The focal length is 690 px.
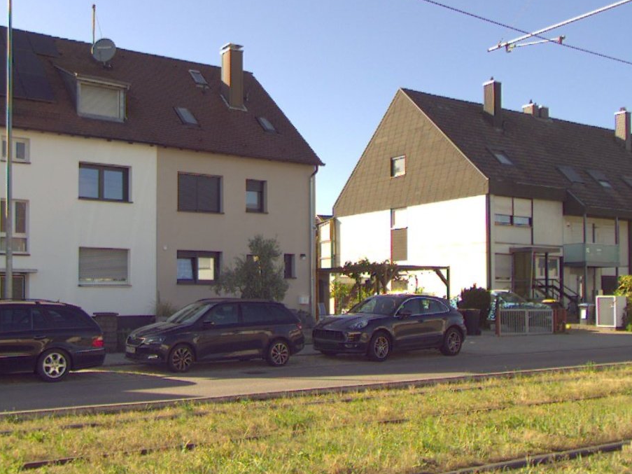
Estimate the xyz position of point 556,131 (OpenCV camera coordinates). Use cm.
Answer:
(1455, -621, 4657)

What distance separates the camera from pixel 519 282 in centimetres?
3627

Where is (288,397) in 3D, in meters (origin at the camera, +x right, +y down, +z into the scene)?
(-0.37, 1.97, 8.82)

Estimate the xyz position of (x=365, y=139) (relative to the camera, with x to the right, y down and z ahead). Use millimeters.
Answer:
(2724, -5485, 42163)

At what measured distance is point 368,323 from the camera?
56.1 feet

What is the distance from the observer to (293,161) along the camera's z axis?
93.0 ft

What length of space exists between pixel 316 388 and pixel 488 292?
21584 millimetres

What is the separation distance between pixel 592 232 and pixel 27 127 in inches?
1241

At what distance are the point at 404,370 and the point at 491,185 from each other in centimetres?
2383

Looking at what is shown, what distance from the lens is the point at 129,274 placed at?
2342 centimetres

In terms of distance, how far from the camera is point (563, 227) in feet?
130

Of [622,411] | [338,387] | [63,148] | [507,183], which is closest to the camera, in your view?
[622,411]

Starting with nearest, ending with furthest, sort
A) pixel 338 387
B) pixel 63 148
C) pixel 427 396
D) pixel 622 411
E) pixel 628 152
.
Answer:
1. pixel 622 411
2. pixel 427 396
3. pixel 338 387
4. pixel 63 148
5. pixel 628 152

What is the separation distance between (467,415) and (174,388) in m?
4.61

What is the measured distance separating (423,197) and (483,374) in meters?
26.9

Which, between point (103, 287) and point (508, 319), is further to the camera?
point (508, 319)

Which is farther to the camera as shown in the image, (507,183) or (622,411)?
(507,183)

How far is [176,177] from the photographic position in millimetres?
25085

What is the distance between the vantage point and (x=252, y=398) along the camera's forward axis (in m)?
9.24

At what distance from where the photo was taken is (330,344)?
1714 cm

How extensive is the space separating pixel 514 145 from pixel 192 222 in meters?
22.4

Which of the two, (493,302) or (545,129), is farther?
(545,129)

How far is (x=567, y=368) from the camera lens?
1350 cm
